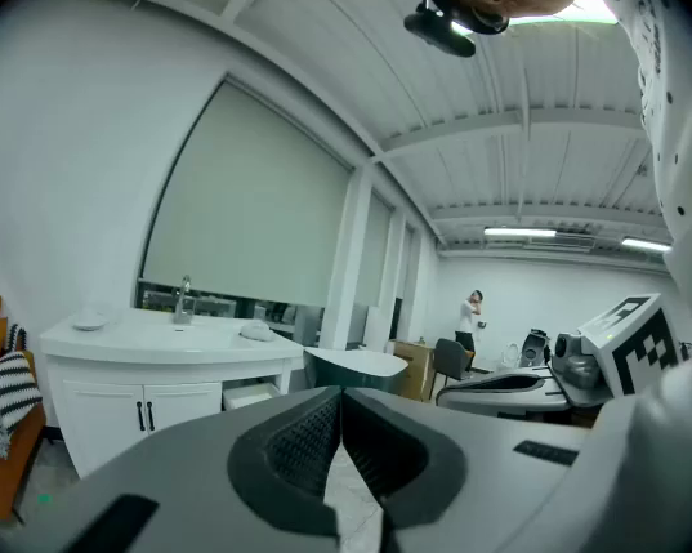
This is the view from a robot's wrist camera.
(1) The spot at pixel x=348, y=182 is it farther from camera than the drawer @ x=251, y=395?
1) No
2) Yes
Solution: 2
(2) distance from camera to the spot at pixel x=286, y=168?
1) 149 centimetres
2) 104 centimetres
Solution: 1
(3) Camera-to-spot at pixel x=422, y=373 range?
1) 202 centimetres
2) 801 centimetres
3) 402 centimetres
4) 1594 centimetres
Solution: 1
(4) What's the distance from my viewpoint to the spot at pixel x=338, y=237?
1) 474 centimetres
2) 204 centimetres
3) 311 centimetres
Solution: 2
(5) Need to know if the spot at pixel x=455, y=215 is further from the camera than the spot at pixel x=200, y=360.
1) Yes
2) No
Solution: 1
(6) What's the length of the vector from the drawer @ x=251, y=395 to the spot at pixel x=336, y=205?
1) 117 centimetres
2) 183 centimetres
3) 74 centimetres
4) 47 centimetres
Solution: 2
